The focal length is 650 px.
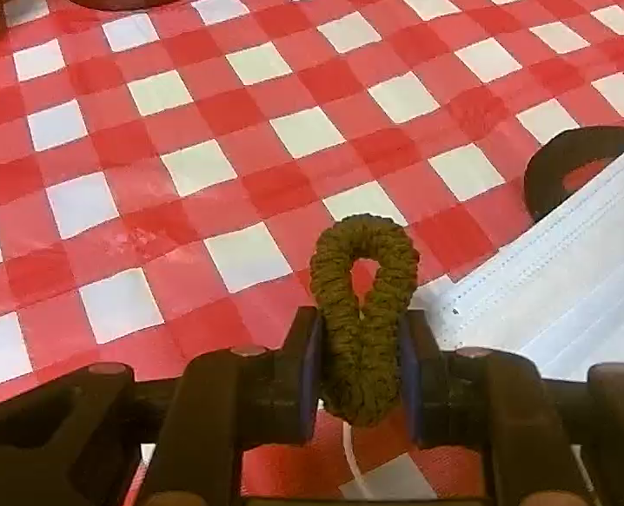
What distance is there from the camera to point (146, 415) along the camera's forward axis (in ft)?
0.305

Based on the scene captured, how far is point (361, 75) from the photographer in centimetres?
31.4

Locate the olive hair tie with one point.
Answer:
(363,312)

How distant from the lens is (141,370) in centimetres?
22.3

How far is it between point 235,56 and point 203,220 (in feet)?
0.346

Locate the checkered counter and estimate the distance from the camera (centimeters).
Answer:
[207,103], 30.0 centimeters

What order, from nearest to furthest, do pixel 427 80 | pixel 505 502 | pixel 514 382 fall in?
1. pixel 505 502
2. pixel 514 382
3. pixel 427 80

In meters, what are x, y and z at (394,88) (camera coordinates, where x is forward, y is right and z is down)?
(0.309, 0.040, -0.080)

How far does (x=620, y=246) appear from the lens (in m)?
0.241

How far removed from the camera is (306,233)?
261mm

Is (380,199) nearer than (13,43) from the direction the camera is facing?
Yes

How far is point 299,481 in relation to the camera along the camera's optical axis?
20.4cm

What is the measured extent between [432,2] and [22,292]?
10.47 inches

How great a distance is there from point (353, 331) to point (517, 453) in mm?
74

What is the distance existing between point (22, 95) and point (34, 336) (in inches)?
5.42

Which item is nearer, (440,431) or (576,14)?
(440,431)

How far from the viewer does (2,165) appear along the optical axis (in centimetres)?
27.3

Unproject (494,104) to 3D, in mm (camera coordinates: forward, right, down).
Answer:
(303, 89, -72)

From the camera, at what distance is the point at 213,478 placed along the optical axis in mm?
72
